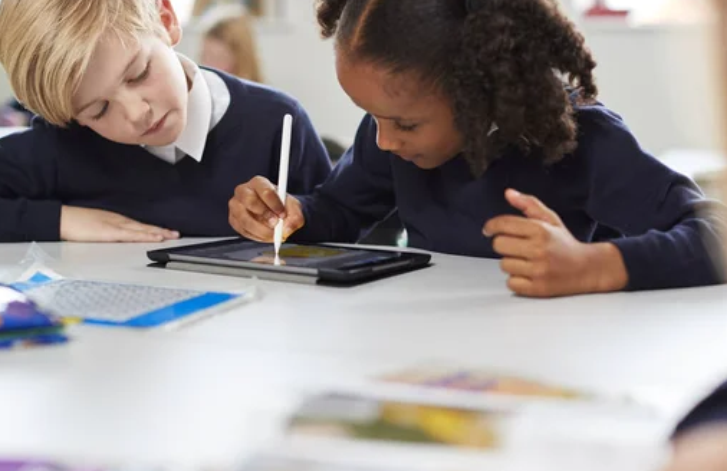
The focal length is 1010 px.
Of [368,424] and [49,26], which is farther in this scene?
[49,26]

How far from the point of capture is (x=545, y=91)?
1159 mm

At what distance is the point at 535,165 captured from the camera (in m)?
1.33

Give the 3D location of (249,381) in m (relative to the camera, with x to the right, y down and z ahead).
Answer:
(-0.08, 0.11, 0.73)

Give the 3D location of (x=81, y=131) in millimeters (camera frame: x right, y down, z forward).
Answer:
(-470, -174, 1675)

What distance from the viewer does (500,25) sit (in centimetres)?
114

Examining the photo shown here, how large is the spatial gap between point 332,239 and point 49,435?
959mm

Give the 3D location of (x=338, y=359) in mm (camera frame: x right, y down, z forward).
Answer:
(-20, 97, 789)

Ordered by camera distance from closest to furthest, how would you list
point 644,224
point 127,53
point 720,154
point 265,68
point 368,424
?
point 720,154 < point 368,424 < point 644,224 < point 127,53 < point 265,68

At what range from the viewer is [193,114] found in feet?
5.39

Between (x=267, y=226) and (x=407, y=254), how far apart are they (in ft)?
0.80

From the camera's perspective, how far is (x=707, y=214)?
1.16 m

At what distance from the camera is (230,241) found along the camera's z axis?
1365mm

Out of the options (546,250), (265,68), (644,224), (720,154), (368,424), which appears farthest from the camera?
(265,68)

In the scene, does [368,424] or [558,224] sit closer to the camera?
[368,424]

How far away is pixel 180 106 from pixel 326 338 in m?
0.77

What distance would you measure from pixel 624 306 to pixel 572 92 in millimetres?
373

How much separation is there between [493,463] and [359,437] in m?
0.08

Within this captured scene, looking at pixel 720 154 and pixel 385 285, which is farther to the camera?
pixel 385 285

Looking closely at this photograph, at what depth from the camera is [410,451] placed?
56 cm

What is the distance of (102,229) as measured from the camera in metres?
1.50

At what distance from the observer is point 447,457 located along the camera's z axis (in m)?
0.55

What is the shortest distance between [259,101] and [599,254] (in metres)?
0.84
